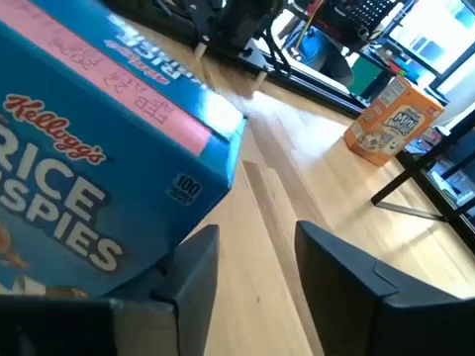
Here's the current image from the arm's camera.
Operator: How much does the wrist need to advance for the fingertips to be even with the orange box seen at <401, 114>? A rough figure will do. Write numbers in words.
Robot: fifteen inches
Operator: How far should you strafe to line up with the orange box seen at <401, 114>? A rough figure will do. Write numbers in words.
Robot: ten inches right
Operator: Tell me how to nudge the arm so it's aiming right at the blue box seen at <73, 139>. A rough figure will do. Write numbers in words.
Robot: two inches left, then one inch up
